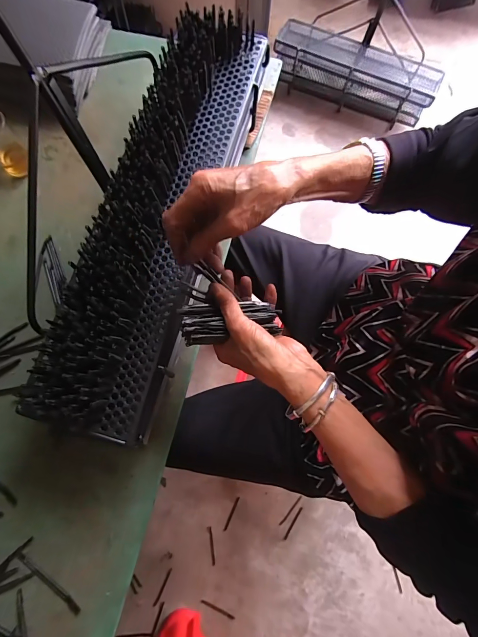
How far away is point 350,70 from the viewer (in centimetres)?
118.5

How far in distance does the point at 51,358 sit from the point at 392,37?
6.366 ft

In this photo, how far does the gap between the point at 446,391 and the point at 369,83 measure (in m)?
1.368

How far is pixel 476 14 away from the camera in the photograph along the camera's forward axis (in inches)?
57.42

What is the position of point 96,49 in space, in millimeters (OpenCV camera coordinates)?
(-261, -488, 556)

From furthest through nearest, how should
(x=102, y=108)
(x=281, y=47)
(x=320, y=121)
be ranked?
1. (x=320, y=121)
2. (x=281, y=47)
3. (x=102, y=108)

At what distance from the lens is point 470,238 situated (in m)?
0.287

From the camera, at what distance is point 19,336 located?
43.7 centimetres

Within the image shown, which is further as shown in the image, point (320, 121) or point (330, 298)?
point (320, 121)

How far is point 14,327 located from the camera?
440mm

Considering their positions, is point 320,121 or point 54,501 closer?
point 54,501

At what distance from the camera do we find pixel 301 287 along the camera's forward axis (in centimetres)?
53.9

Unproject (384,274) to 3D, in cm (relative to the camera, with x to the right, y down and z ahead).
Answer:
(21.4, -6.4, 46.3)

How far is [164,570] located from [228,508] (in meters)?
0.250

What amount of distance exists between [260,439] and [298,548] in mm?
658

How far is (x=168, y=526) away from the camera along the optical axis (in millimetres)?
876

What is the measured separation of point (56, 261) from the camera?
1.549 ft

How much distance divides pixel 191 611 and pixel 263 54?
4.241 ft

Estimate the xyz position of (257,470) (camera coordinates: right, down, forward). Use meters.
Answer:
(0.028, 0.247, 0.484)

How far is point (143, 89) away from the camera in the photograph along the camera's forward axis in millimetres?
556

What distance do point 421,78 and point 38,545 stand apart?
5.549 ft

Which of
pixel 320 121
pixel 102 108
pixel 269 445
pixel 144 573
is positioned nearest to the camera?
pixel 269 445

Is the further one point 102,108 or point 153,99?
point 102,108
